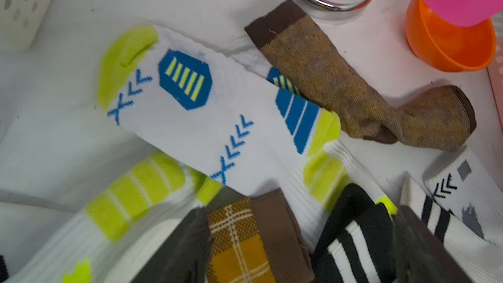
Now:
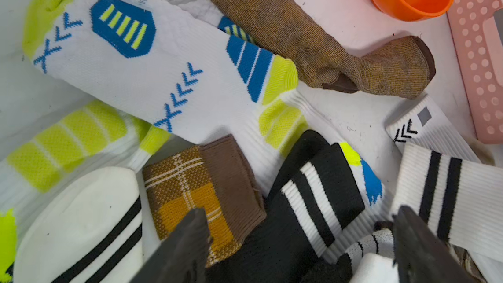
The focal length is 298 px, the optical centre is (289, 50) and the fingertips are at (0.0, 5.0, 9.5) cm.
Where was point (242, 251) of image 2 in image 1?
out of view
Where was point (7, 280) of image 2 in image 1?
out of view
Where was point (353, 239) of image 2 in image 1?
out of view
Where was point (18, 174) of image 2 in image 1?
[95, 225]
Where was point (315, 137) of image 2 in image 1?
[359, 194]
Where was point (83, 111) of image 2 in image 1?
[148, 162]
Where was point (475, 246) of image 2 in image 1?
out of view
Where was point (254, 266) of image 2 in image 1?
out of view
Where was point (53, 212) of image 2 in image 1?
[124, 264]
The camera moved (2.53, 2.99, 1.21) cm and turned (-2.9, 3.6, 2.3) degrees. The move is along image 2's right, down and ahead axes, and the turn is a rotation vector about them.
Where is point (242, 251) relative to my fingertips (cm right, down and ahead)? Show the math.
Same point in image 1: out of view, so can't triangulate
Estimated depth: about 20.2 cm
Right of the camera: about -3.2 cm
Down from the camera: about 12.8 cm
From the fingertips = (right, down, depth) - fingertips = (-3.2, 12.8, 20.2) - (0.0, 5.0, 9.5) = (-3.2, 7.8, 10.7) cm
Would the fingertips close on that exact spot? no
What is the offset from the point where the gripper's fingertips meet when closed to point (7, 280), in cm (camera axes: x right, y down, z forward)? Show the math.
Same point in image 1: out of view, so can't triangulate
Estimated depth: about 15.0 cm
Right of the camera: about -14.3 cm
Down from the camera: about 10.8 cm
From the fingertips = (right, down, depth) - fingertips = (-14.3, 10.8, 15.0) - (0.0, 5.0, 9.5) = (-14.3, 5.8, 5.5) cm
Would the fingertips close on that exact spot? no
